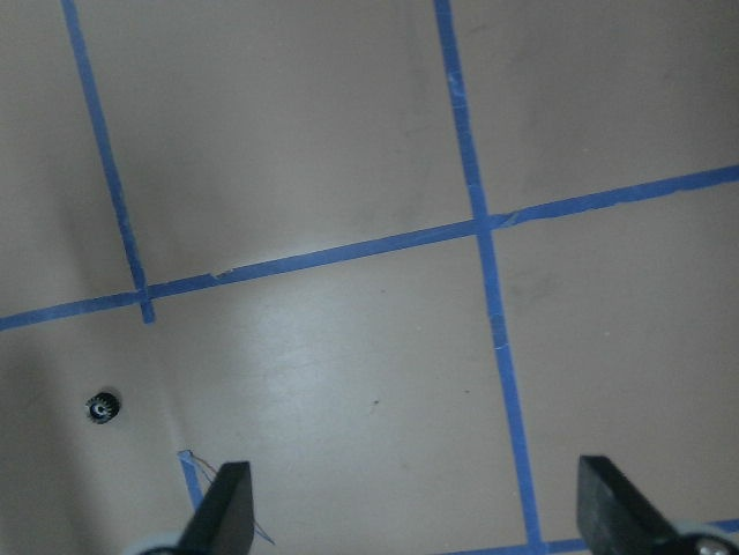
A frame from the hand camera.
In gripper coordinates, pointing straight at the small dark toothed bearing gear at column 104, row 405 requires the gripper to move down.
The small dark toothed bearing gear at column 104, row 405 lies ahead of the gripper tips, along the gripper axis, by 23.7 cm.
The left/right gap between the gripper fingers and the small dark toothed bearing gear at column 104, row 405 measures 21.4 cm to the left.
